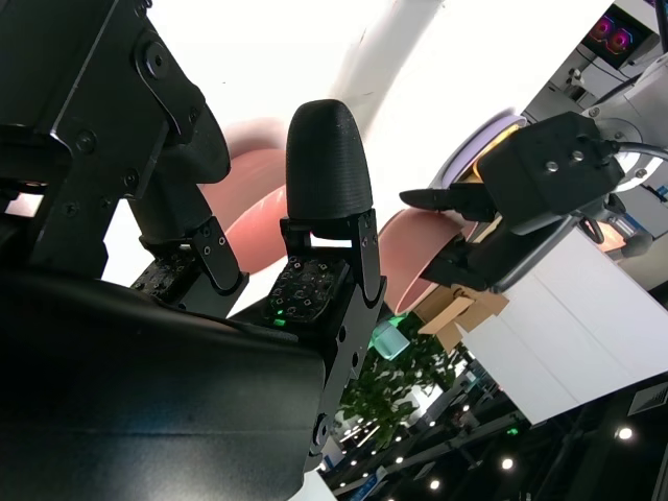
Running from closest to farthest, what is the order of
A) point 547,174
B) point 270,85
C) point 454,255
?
point 547,174
point 270,85
point 454,255

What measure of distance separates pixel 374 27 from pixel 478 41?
0.190 m

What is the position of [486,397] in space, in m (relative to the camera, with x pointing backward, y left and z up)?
(-4.418, -1.617, -1.553)

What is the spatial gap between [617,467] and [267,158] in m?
3.735

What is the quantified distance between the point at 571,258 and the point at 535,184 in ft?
6.390

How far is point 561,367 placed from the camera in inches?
83.62

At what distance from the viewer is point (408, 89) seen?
422 millimetres

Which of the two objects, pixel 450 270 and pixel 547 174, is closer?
pixel 547 174

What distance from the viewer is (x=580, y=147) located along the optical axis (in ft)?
0.780

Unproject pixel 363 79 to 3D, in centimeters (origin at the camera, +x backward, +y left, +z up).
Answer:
(-35.7, -2.3, 15.1)

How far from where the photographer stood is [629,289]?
5.964 feet

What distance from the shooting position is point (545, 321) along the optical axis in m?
2.084

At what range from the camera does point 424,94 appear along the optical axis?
17.74 inches

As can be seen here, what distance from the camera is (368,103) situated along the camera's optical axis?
0.393 m

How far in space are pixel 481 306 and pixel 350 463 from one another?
3309 millimetres

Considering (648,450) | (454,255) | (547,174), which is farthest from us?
(648,450)

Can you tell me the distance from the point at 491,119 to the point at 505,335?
6.026 feet

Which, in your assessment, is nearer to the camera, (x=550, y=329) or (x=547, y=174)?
(x=547, y=174)

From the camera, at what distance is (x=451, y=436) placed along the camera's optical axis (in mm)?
4414

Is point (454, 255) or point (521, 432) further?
point (521, 432)

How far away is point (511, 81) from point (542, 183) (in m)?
0.444

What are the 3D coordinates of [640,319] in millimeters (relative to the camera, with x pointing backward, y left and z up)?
(-1829, -1364, -300)

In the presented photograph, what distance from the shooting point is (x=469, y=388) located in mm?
4470
